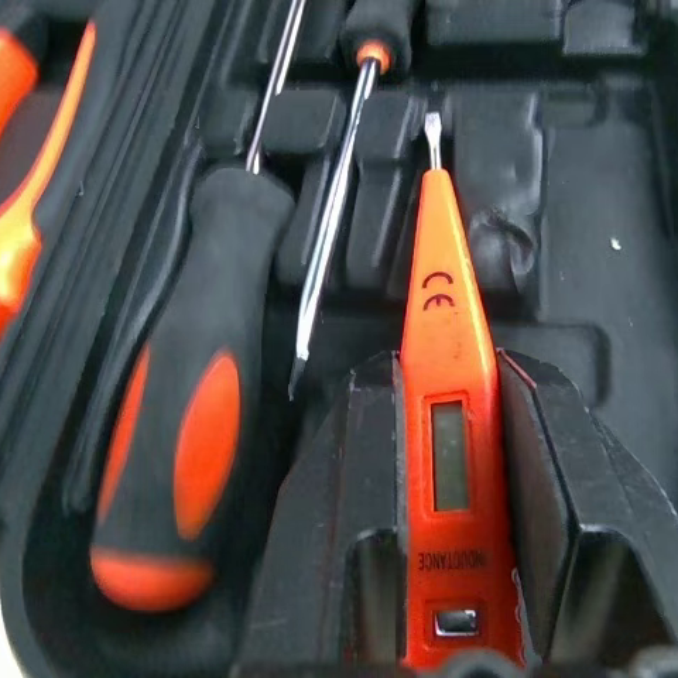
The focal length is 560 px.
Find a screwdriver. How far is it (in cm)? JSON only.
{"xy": [184, 427], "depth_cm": 10.2}
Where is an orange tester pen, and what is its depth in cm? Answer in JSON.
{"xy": [461, 571], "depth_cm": 7.5}
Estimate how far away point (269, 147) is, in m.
0.133
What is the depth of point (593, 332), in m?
0.120
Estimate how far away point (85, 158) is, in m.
0.131
